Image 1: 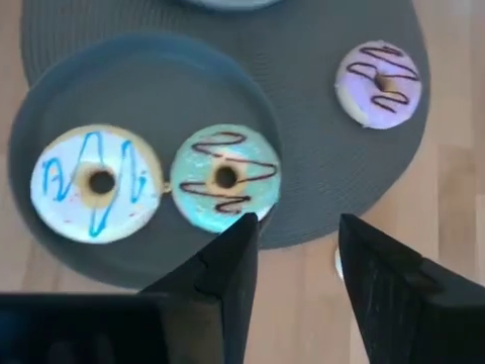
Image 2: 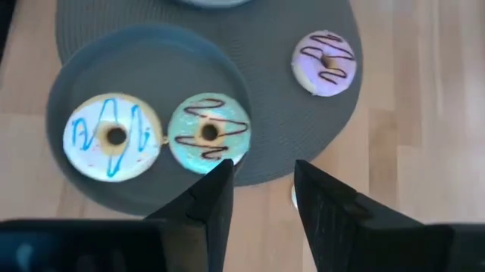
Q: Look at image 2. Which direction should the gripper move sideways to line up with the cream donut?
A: left
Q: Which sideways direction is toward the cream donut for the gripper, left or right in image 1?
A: left
